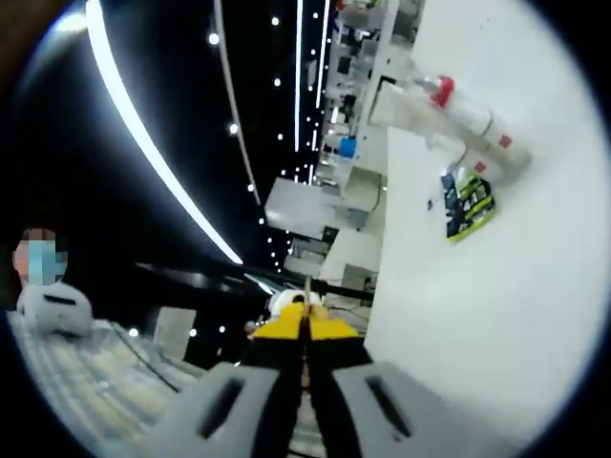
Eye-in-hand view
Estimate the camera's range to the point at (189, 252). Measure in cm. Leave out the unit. 289.7
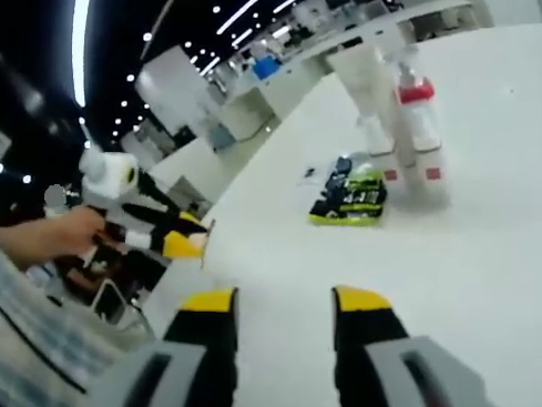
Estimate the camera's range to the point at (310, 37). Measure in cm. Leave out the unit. 418.4
